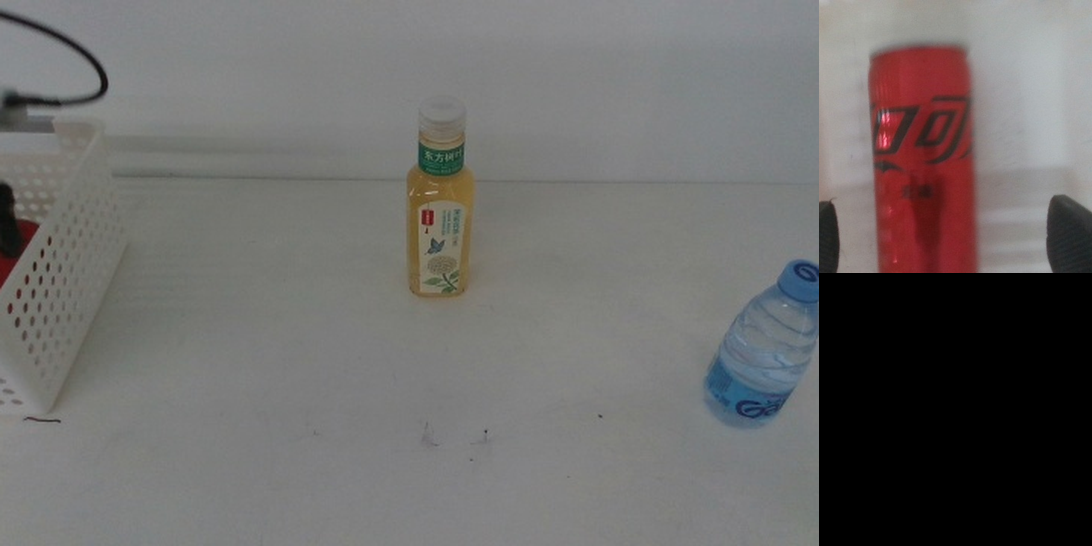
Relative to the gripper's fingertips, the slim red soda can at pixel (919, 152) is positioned 10 mm left, 0 mm up and 57 mm forward.
